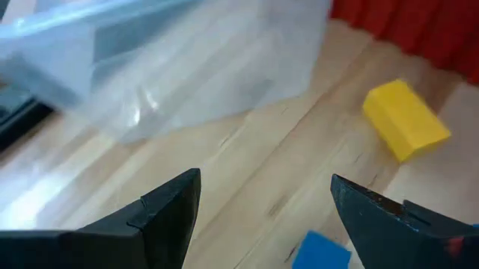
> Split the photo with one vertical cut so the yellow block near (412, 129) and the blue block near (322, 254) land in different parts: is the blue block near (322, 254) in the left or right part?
Left
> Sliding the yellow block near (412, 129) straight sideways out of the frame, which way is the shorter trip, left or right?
Right
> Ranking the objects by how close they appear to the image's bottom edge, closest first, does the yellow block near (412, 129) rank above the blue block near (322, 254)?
No
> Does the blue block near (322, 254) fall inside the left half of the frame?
No
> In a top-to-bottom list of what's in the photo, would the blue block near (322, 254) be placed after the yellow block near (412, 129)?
Yes
